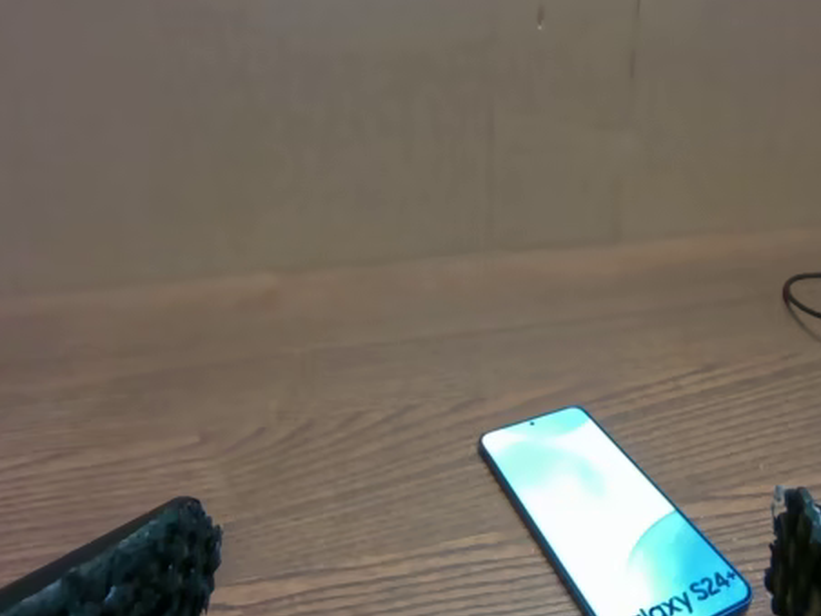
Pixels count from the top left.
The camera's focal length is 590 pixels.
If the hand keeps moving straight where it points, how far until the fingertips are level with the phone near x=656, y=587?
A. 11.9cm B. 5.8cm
A
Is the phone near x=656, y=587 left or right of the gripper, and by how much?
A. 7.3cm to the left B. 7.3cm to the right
B
